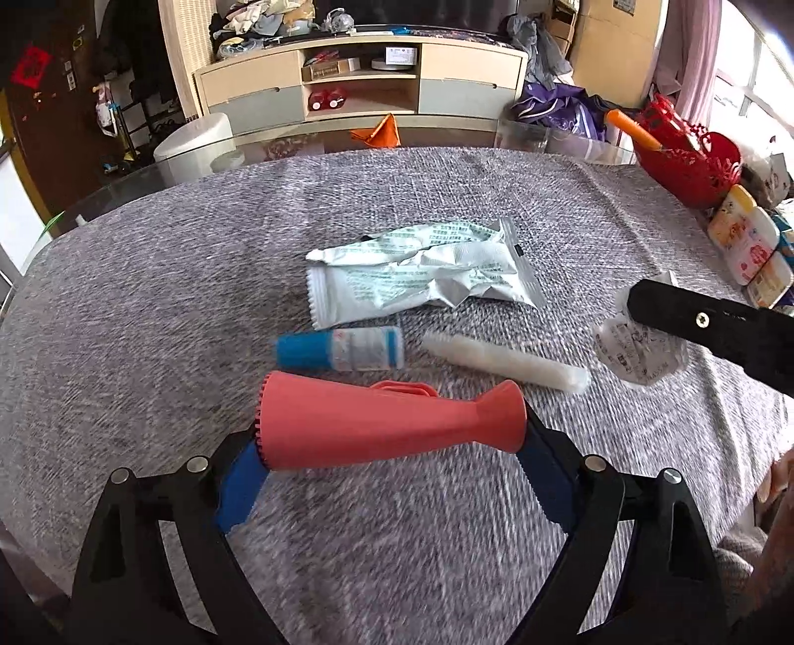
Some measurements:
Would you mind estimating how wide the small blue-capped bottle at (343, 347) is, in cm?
Maybe 1.8 centimetres.
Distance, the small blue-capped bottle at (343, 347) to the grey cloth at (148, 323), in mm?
139 millimetres or so.
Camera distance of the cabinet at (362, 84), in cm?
Roughly 116.5 centimetres from the viewpoint.
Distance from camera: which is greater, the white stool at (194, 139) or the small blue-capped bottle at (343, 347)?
The white stool, by depth.
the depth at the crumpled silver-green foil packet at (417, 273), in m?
0.157 metres, roughly.
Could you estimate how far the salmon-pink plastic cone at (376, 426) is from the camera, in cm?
Looks like 9.2 centimetres.
